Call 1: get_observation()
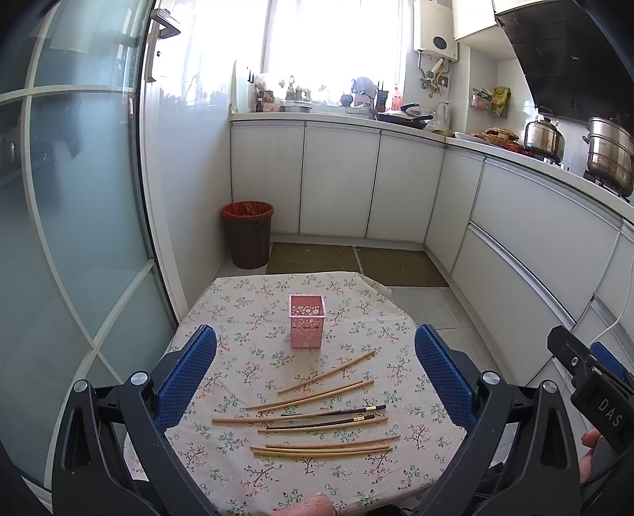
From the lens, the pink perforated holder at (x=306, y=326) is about 498mm away.
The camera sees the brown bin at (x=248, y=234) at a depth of 1140mm.
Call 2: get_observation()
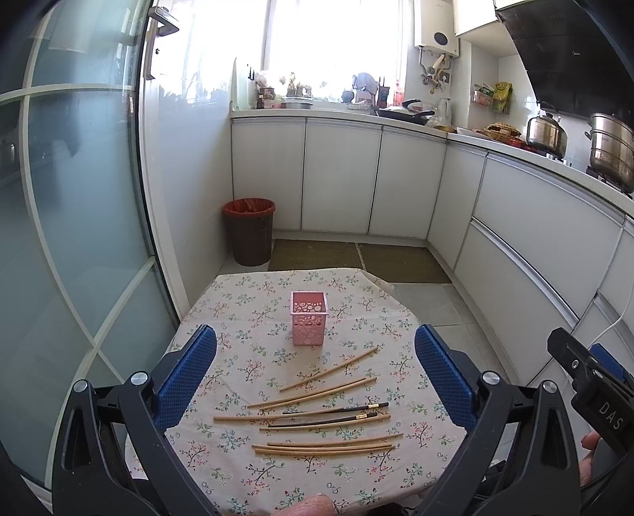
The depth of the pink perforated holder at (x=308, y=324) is 494mm.
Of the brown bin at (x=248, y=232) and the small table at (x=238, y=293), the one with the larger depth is the brown bin.
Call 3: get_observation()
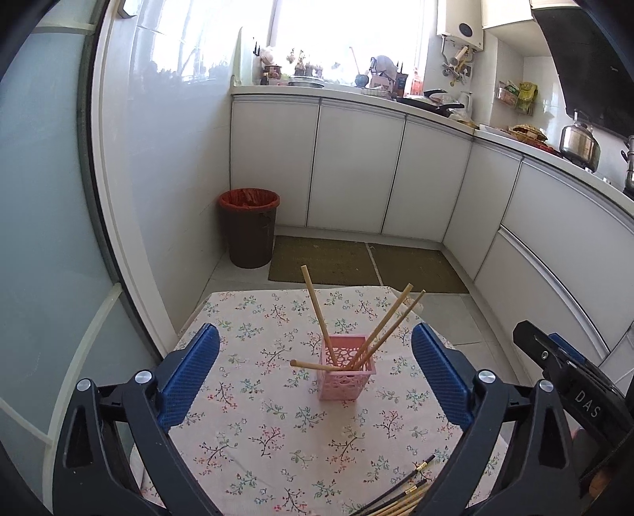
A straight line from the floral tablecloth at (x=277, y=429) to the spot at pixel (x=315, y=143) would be 1063mm long.
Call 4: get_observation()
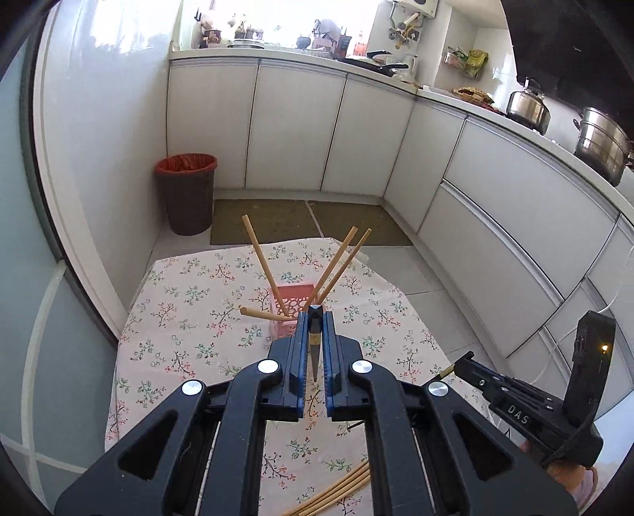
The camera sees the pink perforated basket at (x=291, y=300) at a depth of 390mm.
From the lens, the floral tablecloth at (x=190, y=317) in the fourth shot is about 399mm away.
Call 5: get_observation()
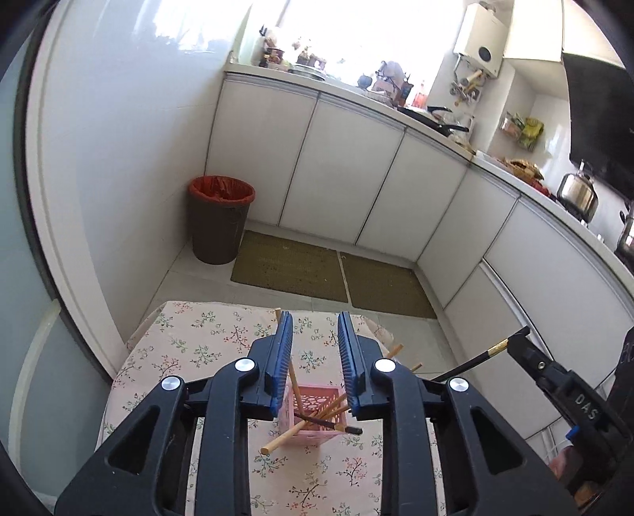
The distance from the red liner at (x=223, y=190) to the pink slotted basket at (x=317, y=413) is 919mm.
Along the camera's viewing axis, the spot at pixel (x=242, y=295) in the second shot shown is 656mm out.
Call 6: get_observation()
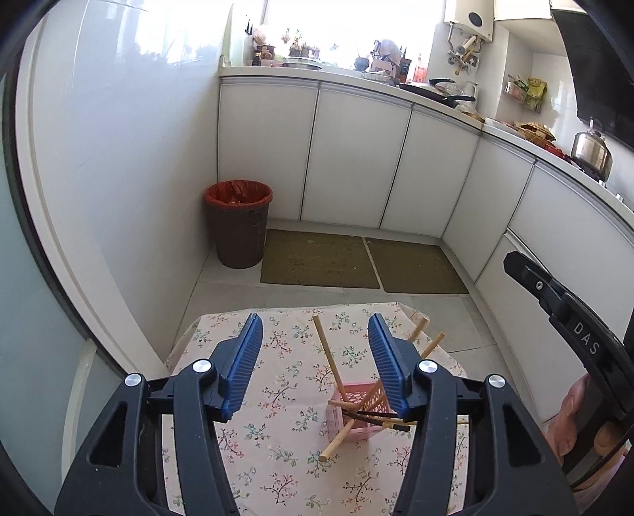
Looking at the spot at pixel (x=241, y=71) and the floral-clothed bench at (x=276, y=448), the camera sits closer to the floral-clothed bench at (x=276, y=448).
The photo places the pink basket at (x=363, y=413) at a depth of 280mm.
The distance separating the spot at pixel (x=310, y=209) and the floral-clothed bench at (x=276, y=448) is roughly 1000mm.
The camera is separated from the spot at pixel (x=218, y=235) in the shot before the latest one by 868mm.
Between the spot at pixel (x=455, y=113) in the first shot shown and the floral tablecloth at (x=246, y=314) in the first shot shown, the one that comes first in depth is the floral tablecloth at (x=246, y=314) in the first shot shown.
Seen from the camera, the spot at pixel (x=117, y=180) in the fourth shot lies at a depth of 497mm.
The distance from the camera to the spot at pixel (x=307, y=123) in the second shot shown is 1121mm.
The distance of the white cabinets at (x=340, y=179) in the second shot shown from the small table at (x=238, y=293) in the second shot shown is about 889mm.
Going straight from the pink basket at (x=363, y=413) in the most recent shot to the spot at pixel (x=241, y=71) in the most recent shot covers 1078mm.
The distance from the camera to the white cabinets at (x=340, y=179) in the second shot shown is 1284mm.
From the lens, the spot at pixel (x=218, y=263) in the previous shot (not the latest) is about 958mm away.
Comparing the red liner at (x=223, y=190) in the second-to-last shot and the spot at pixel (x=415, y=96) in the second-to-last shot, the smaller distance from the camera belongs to the red liner at (x=223, y=190) in the second-to-last shot.
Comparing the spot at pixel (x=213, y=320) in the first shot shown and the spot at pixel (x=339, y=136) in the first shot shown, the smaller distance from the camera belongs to the spot at pixel (x=213, y=320) in the first shot shown.
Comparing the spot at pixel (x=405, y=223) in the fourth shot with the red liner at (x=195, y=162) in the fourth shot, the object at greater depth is the spot at pixel (x=405, y=223) in the fourth shot.
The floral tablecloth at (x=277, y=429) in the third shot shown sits 316mm from the camera.
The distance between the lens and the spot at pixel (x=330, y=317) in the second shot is 612mm.
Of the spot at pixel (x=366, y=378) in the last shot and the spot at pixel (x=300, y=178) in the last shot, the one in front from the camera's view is the spot at pixel (x=366, y=378) in the last shot.
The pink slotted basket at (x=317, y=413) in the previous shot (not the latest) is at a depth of 306mm.
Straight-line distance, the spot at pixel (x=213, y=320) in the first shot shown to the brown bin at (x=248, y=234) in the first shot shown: 633mm.
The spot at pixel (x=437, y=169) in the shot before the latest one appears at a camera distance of 1023mm.
